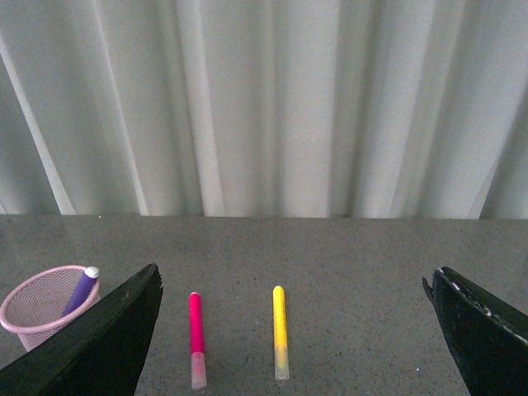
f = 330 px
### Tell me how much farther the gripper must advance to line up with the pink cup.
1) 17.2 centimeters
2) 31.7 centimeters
1

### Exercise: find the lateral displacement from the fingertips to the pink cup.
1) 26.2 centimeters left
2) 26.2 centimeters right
1

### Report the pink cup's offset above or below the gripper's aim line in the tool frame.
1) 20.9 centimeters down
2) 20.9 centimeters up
1

